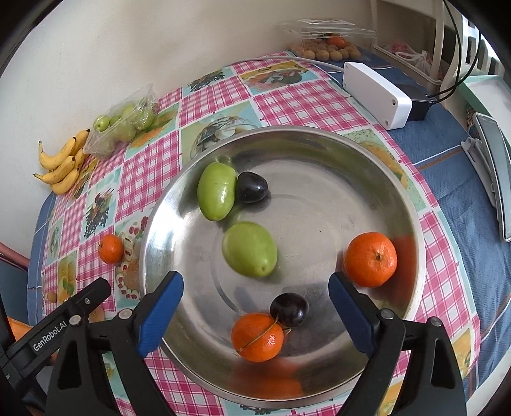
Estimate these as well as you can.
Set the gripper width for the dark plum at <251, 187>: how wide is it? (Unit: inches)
roughly 1.1 inches
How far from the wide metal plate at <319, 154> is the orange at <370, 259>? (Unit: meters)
Somewhere around 0.106 meters.
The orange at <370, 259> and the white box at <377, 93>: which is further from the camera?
Farther: the white box
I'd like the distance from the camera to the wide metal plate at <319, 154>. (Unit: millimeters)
I'd estimate 167 millimeters.
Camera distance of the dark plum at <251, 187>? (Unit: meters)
Roughly 0.168 meters.
